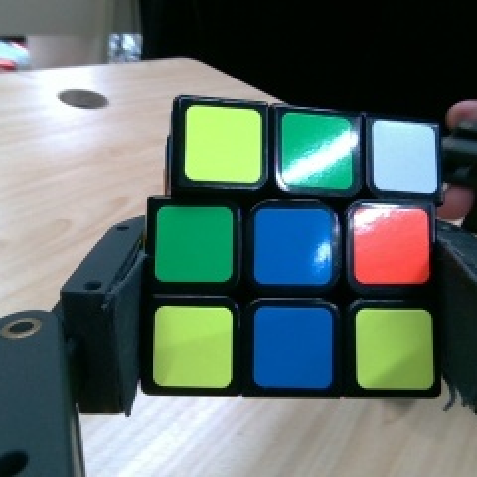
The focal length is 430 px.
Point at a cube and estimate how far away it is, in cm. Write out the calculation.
Pixel: (295, 259)
Endpoints: (289, 395), (297, 107)
Size in the image = √((297 - 289)² + (395 - 107)²) = 288 px
Physical size ≈ 5.9 cm
Distance from the camera = focal length · physical size / size in the image = 430 · 5.9 / 288 = 8.8 cm
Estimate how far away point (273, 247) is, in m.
0.088
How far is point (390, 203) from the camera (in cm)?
9.1
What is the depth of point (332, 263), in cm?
8.8
